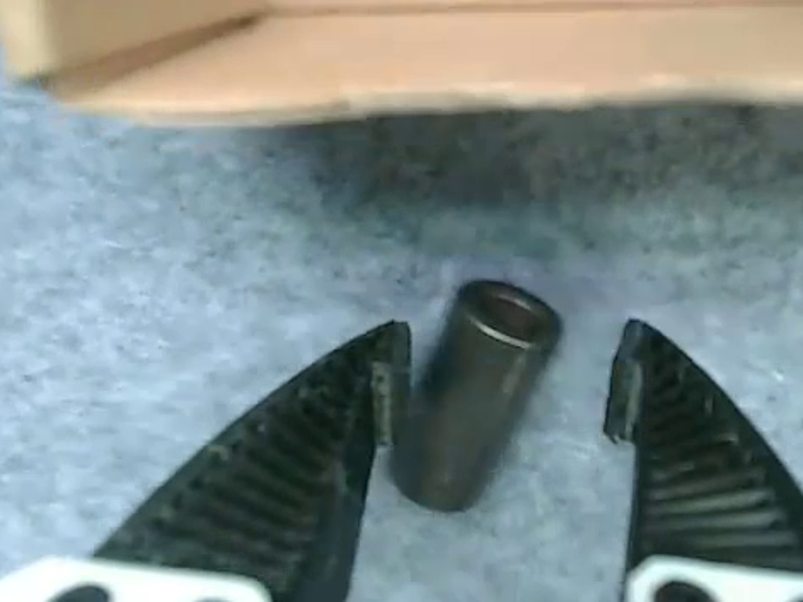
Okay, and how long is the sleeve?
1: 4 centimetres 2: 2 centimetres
1
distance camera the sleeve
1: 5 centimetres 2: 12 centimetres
2
